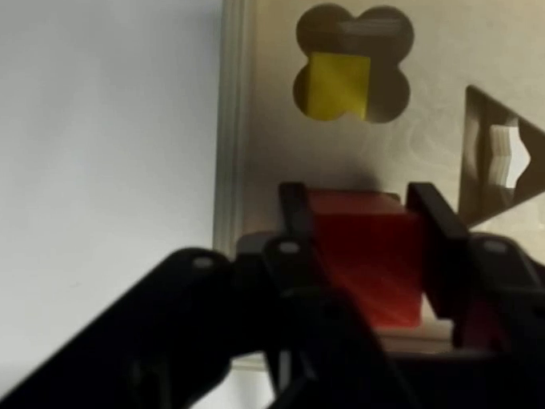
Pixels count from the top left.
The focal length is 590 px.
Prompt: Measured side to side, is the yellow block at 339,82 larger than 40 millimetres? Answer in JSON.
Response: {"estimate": false}

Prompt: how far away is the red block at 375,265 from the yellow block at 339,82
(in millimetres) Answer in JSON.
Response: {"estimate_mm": 67}

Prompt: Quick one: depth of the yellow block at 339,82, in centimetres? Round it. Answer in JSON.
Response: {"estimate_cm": 19}

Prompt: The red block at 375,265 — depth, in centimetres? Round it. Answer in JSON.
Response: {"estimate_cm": 14}

